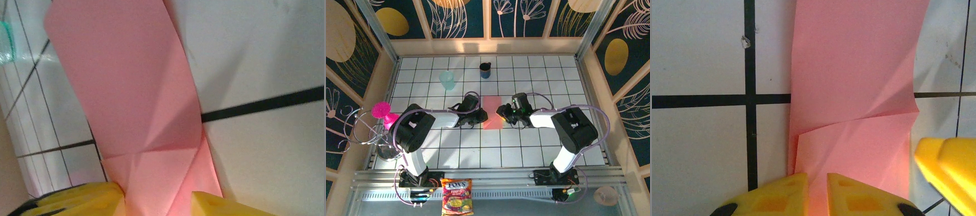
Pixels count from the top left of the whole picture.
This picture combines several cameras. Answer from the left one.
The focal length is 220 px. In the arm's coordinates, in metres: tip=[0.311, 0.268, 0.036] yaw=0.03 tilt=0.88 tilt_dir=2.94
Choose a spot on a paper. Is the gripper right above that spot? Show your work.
Paper: pixel (135, 98)
Spot straight below the gripper: (189, 185)
Error right in the picture ≈ -0.039 m
Error up in the picture ≈ 0.038 m
Picture right, in the arm's axes = (cos(yaw), sin(yaw)) = (cos(0.03), sin(0.03)) = (1.000, 0.030)
Picture up, in the arm's axes = (-sin(yaw), cos(yaw)) = (-0.030, 1.000)
Move = error right × picture right + error up × picture up = -0.039 × (1.000, 0.030) + 0.038 × (-0.030, 1.000) = (-0.040, 0.037) m
New position = tip + move = (0.311, 0.268) + (-0.040, 0.037) = (0.271, 0.305) m
Length of the move = √((-0.040)² + 0.037²) = 0.054 m
Lined up (within 0.02 m)? 0.054 ≥ 0.02, so no
